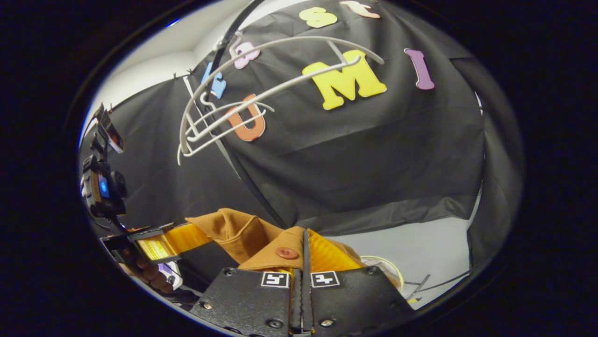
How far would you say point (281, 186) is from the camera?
1.036 metres

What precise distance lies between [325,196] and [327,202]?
0.062 m

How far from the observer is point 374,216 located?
1.029 metres

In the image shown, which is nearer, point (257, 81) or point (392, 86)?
point (392, 86)

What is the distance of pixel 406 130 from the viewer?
0.602 m

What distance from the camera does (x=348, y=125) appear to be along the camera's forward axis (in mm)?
688

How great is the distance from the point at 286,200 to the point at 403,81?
1136mm

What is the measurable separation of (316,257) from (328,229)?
4.077 ft

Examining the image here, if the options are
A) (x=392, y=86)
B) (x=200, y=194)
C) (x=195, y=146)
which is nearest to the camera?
(x=392, y=86)

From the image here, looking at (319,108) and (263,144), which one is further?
(263,144)

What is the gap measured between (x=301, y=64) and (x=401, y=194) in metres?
1.081

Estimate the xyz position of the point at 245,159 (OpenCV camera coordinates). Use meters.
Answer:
(-0.383, -0.102, 0.991)

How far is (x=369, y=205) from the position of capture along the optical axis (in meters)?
0.976

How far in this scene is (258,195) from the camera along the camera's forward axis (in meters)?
1.070

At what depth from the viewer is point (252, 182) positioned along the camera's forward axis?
106.6cm

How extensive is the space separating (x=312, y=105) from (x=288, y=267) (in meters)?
0.762

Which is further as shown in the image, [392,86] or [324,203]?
[324,203]

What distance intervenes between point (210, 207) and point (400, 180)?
1.303 m

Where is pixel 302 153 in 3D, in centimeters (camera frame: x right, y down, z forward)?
(0.9, -12.0, 84.6)

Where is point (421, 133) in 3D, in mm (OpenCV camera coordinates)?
(639, -234, 572)

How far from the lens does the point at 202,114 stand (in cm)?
69.8

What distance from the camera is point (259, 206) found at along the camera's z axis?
3.388 ft

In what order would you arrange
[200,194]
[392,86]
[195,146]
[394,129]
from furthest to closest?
[200,194] → [195,146] → [394,129] → [392,86]
